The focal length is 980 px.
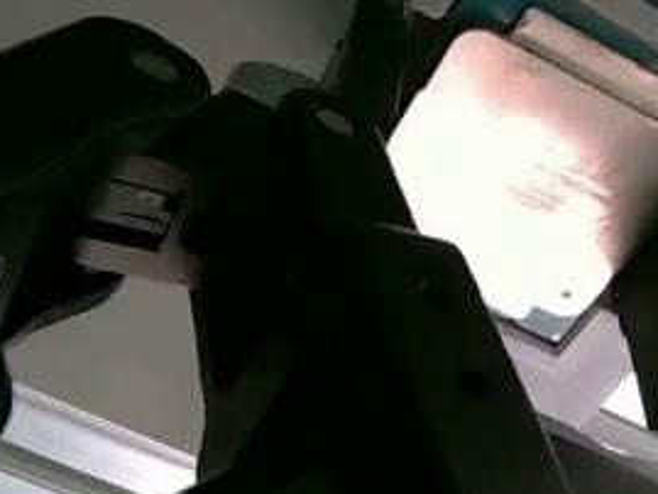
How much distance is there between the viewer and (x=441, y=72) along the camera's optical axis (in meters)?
0.136

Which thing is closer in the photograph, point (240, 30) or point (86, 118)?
point (86, 118)

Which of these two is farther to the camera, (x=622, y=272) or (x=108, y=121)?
(x=622, y=272)

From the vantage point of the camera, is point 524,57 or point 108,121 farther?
point 524,57

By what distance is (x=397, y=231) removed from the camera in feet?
0.303

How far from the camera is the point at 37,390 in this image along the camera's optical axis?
8.29 inches

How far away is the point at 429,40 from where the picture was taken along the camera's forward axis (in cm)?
13.6

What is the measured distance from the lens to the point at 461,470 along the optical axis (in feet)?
0.226

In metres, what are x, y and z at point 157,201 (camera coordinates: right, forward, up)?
(-0.017, 0.104, 0.005)

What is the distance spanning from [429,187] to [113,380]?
0.090m

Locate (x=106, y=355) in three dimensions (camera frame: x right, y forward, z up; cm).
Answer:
(-4.4, 20.2, -2.1)

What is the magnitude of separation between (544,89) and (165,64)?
5.6 centimetres

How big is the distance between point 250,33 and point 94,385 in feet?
0.288

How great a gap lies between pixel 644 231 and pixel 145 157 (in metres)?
0.082

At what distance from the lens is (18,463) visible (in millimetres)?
237

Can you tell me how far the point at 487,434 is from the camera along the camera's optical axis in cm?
7.3

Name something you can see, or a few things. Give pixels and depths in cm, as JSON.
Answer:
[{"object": "cpu", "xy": [549, 179], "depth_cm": 14.4}]

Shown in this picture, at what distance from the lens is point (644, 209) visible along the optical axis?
144 mm
